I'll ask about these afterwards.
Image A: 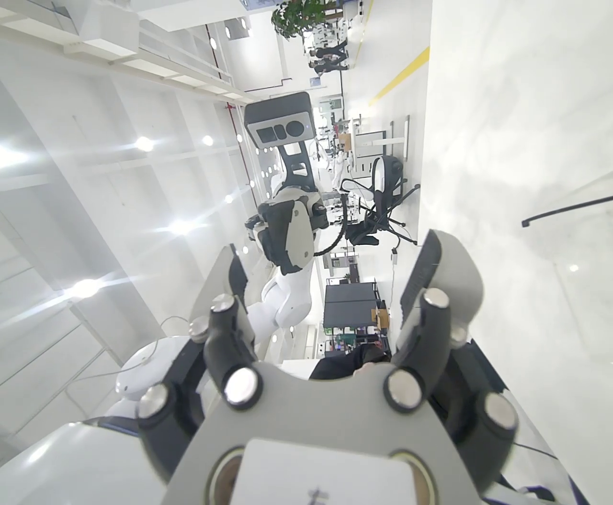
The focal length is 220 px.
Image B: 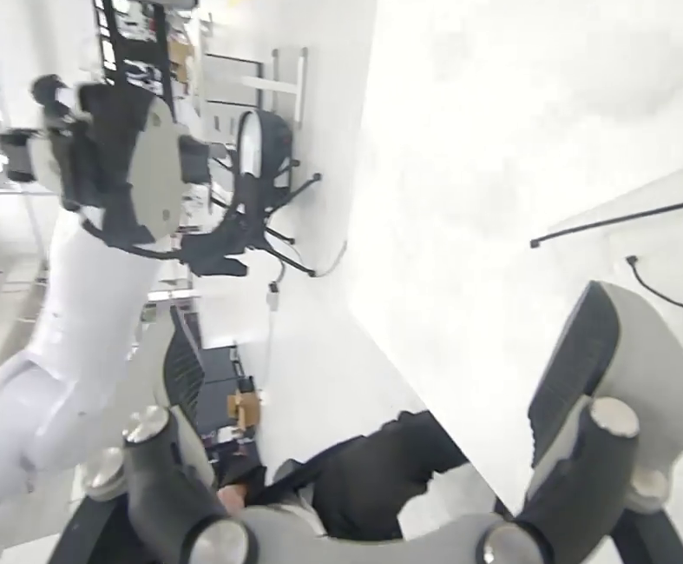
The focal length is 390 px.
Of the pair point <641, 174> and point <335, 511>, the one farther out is point <335, 511>.
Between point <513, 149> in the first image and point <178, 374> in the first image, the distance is 11.7in.
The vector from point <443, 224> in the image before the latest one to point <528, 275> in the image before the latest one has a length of 6.7in.
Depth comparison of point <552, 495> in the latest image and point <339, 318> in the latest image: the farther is point <339, 318> in the latest image.
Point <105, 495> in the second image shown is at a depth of 3.1in.
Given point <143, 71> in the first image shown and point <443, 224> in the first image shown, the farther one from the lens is point <143, 71> in the first image shown.
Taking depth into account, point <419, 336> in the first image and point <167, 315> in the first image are 218.3in apart.
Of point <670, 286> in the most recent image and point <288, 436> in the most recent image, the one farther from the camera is point <288, 436> in the most recent image.
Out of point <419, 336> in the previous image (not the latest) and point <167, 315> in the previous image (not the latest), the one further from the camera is point <167, 315> in the previous image (not the latest).
